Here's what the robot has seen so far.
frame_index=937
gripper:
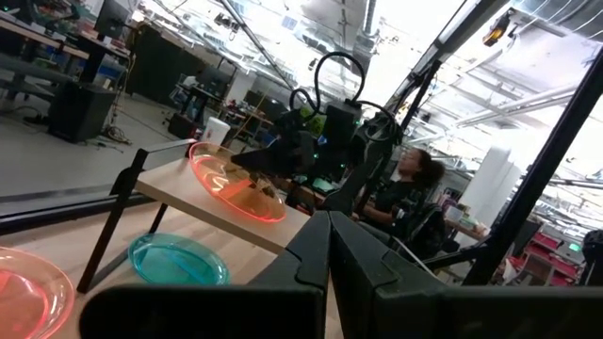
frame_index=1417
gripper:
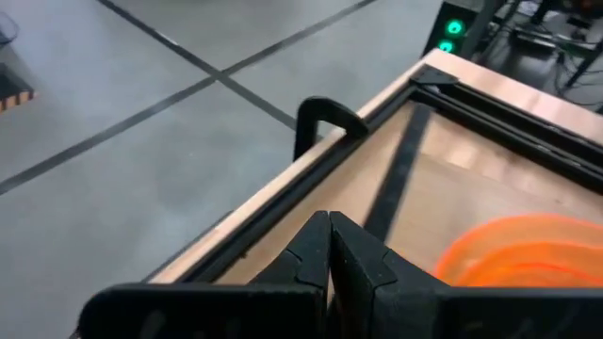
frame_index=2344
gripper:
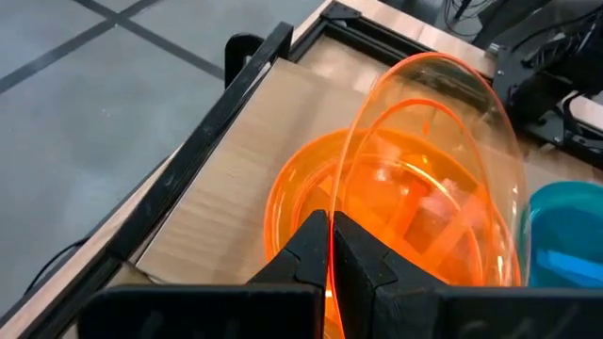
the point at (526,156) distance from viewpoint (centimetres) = 48
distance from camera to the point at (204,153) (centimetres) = 21
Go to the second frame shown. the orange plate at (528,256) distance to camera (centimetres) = 31
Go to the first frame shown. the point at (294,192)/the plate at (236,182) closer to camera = plate at (236,182)
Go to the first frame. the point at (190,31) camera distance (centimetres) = 501
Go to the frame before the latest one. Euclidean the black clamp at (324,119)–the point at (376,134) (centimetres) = 8
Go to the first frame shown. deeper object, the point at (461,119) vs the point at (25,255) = point at (461,119)
